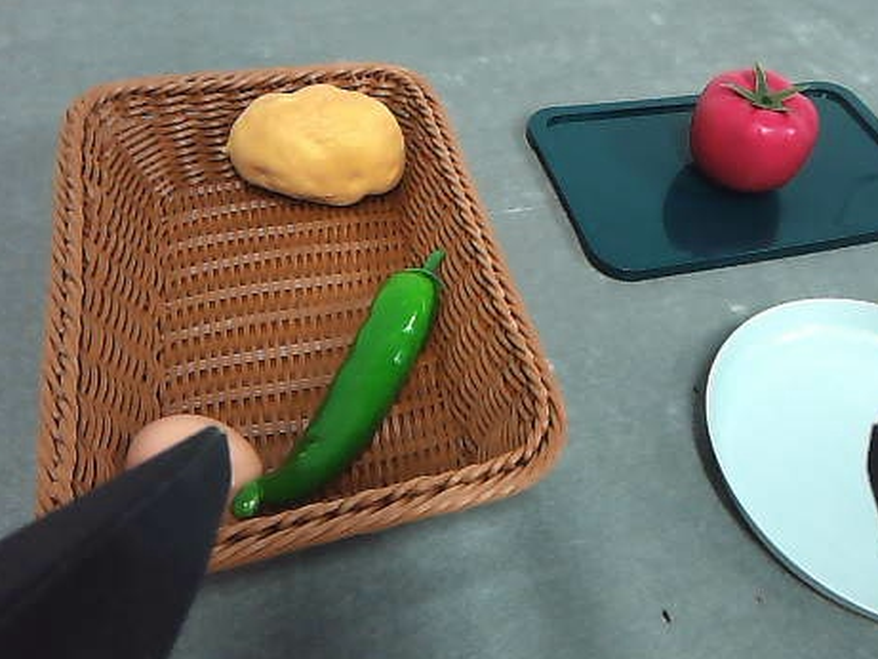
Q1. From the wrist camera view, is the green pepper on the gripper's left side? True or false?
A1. True.

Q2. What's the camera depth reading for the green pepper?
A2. 15.2in.

